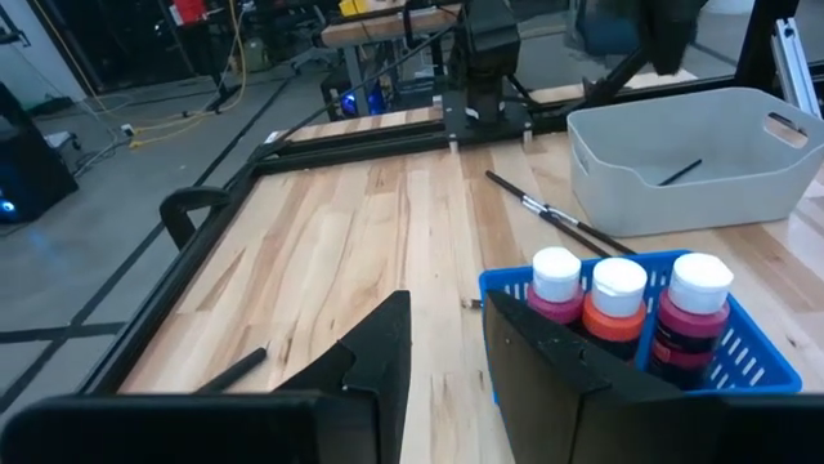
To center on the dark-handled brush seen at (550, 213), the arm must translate right.
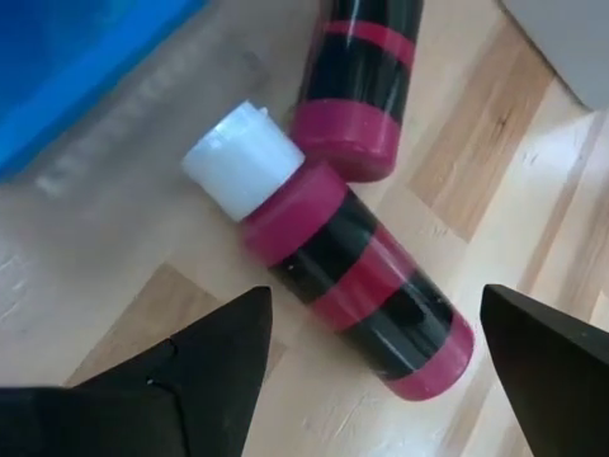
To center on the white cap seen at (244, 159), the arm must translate left.
